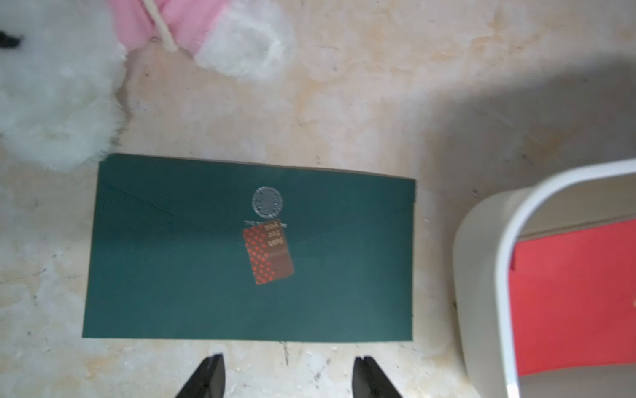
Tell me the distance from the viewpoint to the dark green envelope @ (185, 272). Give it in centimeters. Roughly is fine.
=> Roughly 18 cm from the viewpoint.
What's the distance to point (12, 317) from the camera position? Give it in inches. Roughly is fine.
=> It's roughly 6 in from the lens.
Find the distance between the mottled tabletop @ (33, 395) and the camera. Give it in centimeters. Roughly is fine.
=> Looks like 15 cm.
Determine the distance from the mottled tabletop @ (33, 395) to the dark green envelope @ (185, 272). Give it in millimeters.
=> About 111 mm apart.
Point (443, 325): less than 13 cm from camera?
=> no
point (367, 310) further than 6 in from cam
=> yes
